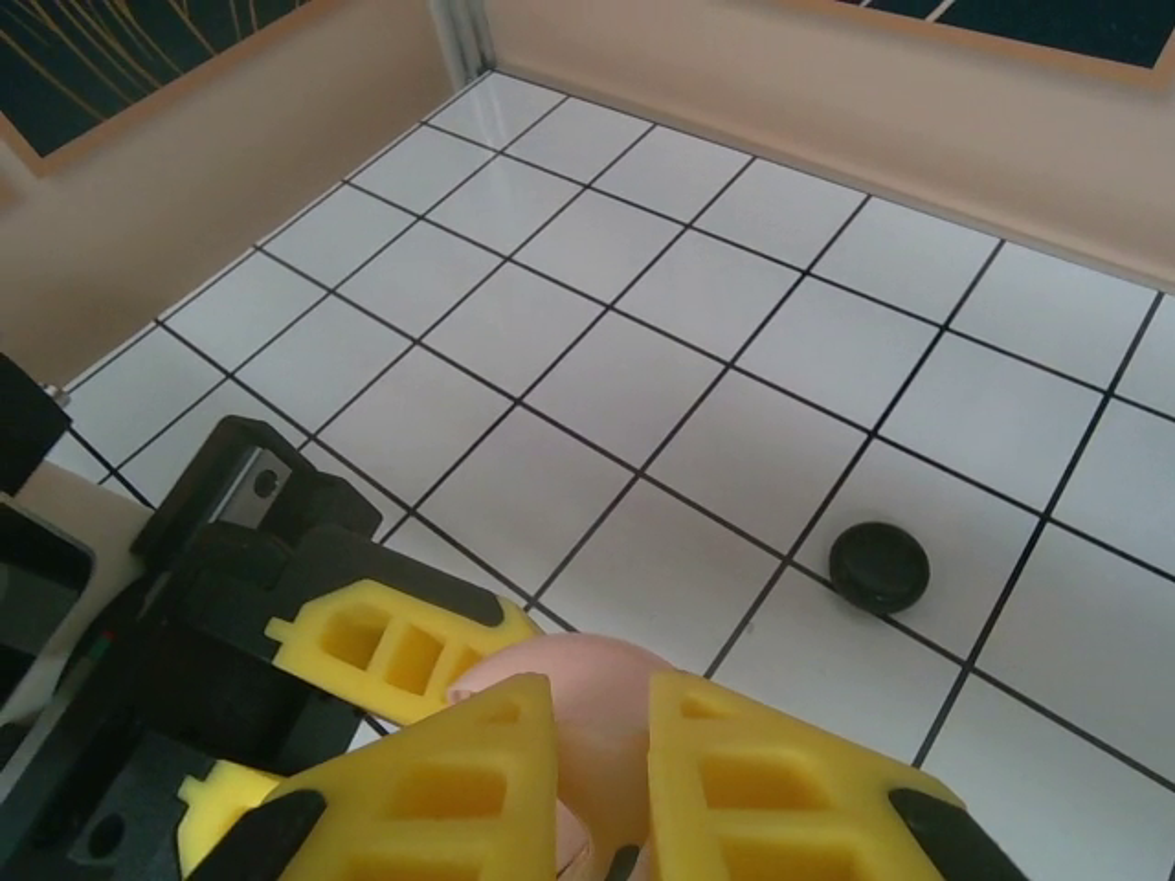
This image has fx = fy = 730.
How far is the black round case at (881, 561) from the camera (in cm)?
39.0
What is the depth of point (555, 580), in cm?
40.6
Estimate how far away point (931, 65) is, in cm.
49.0
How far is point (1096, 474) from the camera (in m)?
0.400
